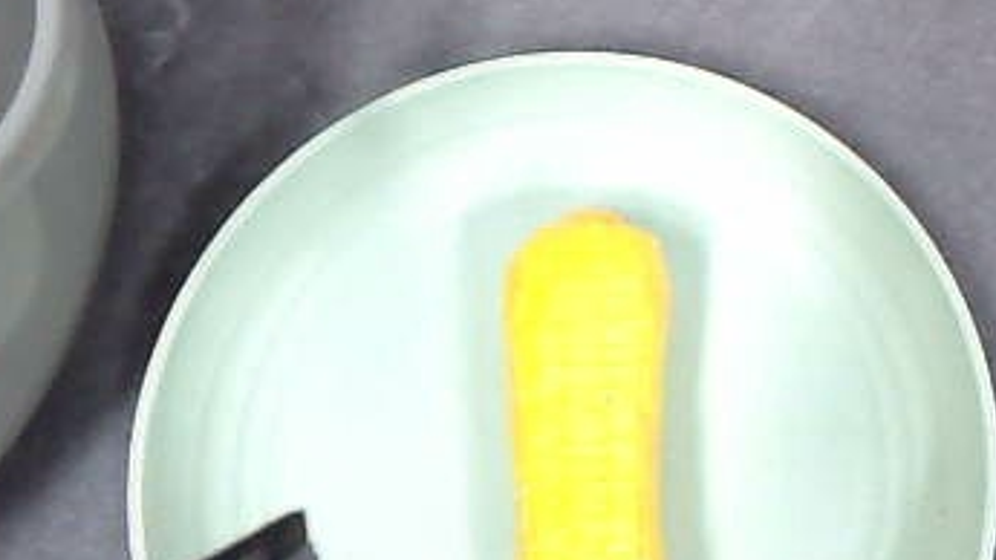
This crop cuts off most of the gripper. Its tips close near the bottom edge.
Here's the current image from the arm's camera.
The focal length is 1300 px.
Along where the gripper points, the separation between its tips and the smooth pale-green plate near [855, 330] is 18.8cm.
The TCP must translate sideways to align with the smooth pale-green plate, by 4.6cm to the right.
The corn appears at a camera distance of 28.6cm.
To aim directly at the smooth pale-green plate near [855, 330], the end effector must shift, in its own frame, down.
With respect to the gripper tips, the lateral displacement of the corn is 1.8cm to the left.
